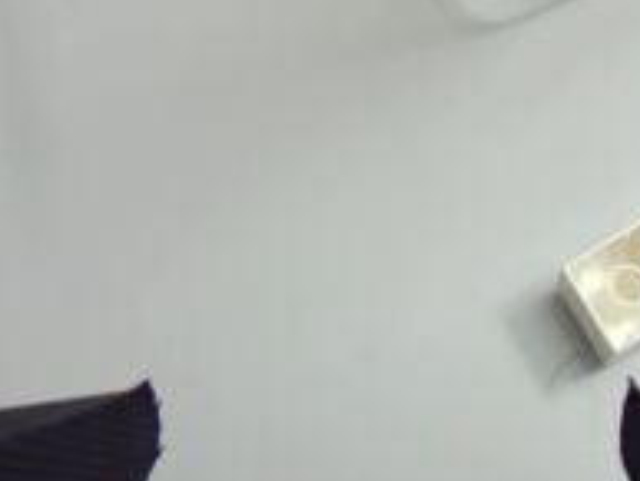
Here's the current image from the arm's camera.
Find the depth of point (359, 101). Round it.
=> 28 cm
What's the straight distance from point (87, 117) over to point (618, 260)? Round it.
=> 22 cm
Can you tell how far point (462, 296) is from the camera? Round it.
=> 24 cm
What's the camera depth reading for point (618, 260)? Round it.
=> 24 cm
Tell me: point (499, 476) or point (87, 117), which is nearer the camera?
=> Point (499, 476)
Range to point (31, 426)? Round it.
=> 8 cm
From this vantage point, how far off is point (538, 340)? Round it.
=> 23 cm
